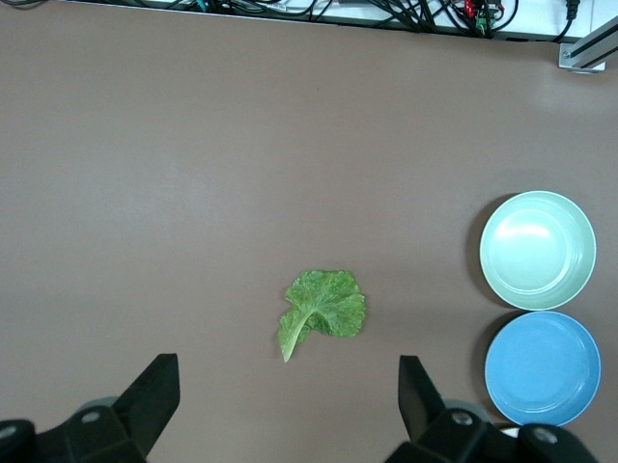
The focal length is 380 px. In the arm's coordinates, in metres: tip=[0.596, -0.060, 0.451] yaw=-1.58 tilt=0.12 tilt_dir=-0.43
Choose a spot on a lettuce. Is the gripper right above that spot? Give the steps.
Lettuce: pixel (326, 301)
Where the gripper would land: (293, 279)
Gap right in the picture ≈ 0.053 m
Gap up in the picture ≈ -0.036 m
Picture right, in the arm's axes = (cos(yaw), sin(yaw)) = (cos(-1.58), sin(-1.58)) = (-0.009, -1.000)
Picture up, in the arm's axes = (-sin(yaw), cos(yaw)) = (1.000, -0.009)
Move = gap right * picture right + gap up * picture up = 0.053 * (-0.009, -1.000) + (-0.036) * (1.000, -0.009) = (-0.036, -0.053) m
Goal = tip + move = (0.596, -0.060) + (-0.036, -0.053) = (0.560, -0.113) m
Length of the move = sqrt((-0.036)^2 + (-0.053)^2) = 0.064 m
Lined up (within 0.02 m)? 0.064 >= 0.02, so no
